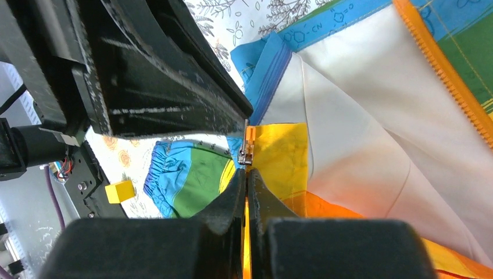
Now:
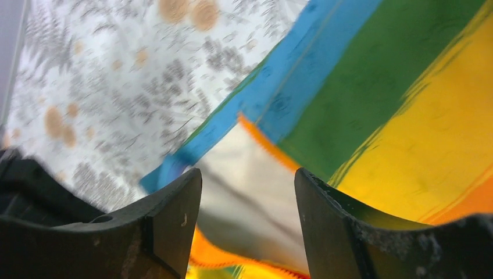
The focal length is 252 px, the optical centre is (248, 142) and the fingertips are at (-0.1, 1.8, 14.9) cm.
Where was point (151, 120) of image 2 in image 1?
out of view
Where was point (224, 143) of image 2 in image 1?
[357, 27]
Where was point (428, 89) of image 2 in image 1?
out of view
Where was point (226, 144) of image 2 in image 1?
[360, 30]
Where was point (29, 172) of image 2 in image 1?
out of view
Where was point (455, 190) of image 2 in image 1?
out of view
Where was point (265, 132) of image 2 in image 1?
[429, 21]
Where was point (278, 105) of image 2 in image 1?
out of view
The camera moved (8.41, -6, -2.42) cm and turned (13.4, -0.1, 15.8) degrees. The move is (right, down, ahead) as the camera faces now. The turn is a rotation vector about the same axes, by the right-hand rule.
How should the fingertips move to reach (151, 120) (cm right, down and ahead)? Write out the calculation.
Match in image 1: out of view, so can't triangulate
Depth by eye ≈ 26.9 cm
Right of the camera ≈ -10.5 cm
Down from the camera ≈ -2.4 cm
From the fingertips = (right, down, depth) − fingertips = (-10.5, -2.4, 26.9) − (-0.1, 1.8, 14.9) = (-10.4, -4.2, 12.0) cm
Between the fingers? no
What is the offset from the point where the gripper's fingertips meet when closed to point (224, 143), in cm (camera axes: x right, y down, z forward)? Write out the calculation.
Match in image 1: (357, 27)
Lens distortion: small
With the camera's turn undone = (357, 27) rotated by (-13.4, 0.1, -15.8) degrees = (324, 69)
Disparity in x = 324 − 224 = 100 px
Pixels from centre = 324 − 248 = 76 px
Depth = (focal length × move right − pixels from centre × move ahead) / disparity = (252 × 8.41 − 76 × (-2.42)) / 100 = (2119.32 − (-183.92)) / 100 = 2303.24 / 100 = 23.0 cm
Right of the camera = (x − centre x) × depth / focal length = (224 − 248) × 23.0 / 252 = -2.2 cm
Down from the camera = (y − centre y) × depth / focal length = (143 − 142) × 23.0 / 252 = 0.1 cm
From the fingertips = (right, down, depth) − fingertips = (-2.2, 0.1, 23.0) − (-0.1, 1.8, 14.9) = (-2.1, -1.7, 8.1) cm
Between the fingers? no
